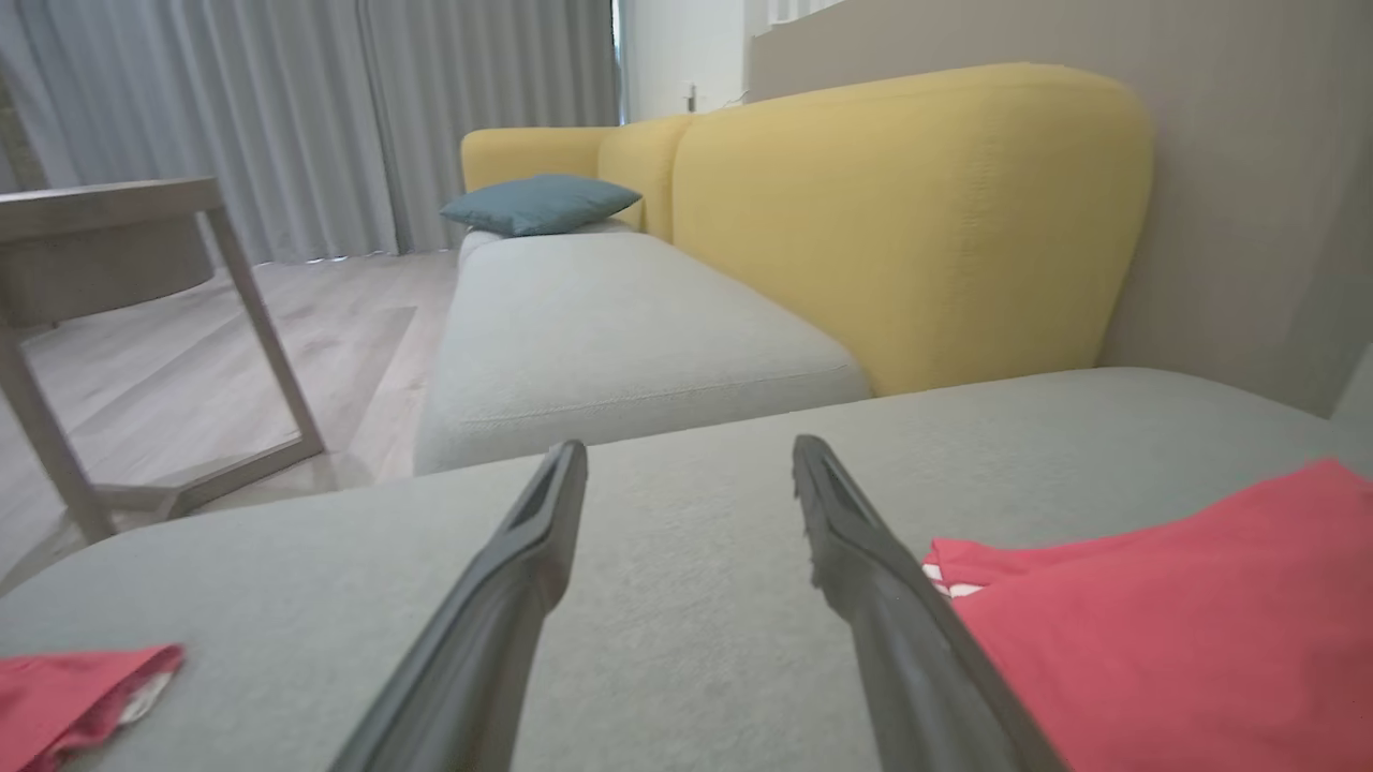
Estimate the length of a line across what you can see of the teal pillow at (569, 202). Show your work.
Physical size ≈ 65.6 cm
Endpoints: (441, 212), (640, 198)
Apparent size = sqrt((640 - 441)^2 + (212 - 198)^2) = 199 px
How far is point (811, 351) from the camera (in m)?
0.691
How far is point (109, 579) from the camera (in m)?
0.295
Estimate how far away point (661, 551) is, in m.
0.295
